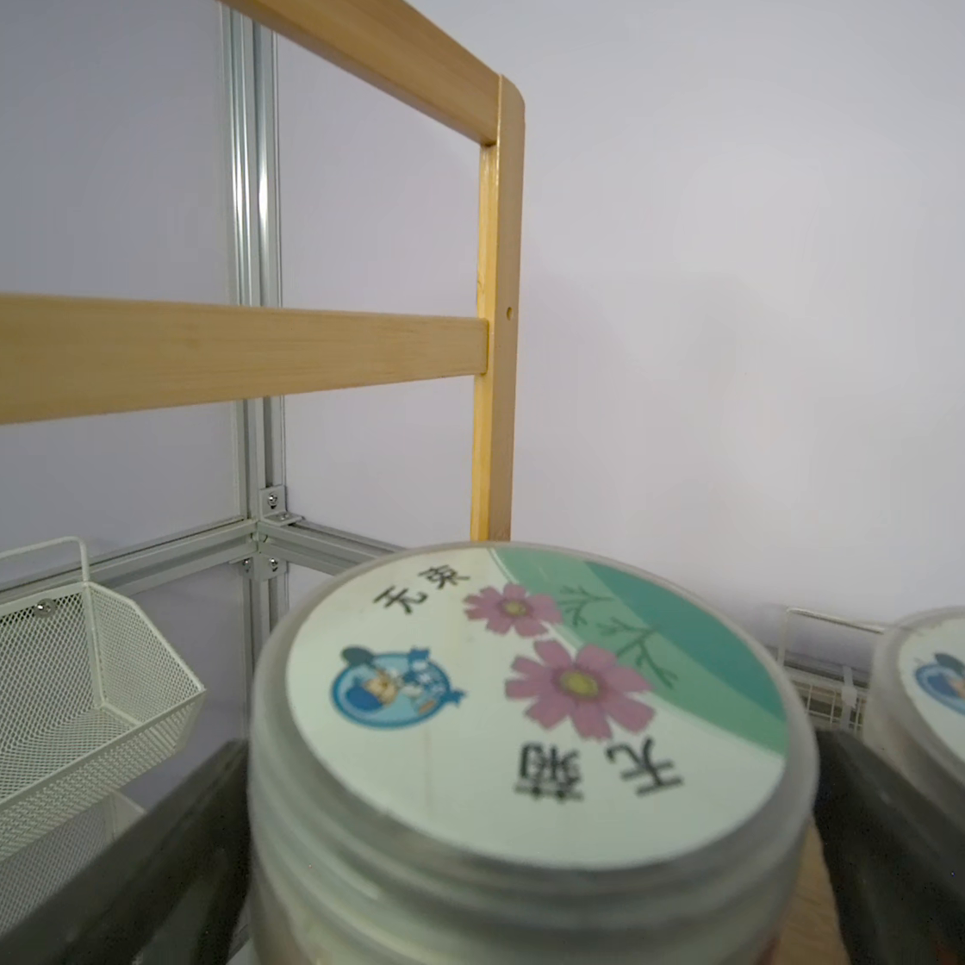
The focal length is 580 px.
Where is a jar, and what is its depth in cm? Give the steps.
Location: (534, 755)
Edges: (251, 753), (815, 753)
Size in pixels = 815 - 251 = 564 px
True size ≈ 7.3 cm
Distance = focal length * true size / size in pixels = 580 * 7.3 / 564 = 7.5 cm
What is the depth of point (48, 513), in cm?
43.6
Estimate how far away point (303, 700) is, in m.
0.077
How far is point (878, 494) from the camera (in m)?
0.348
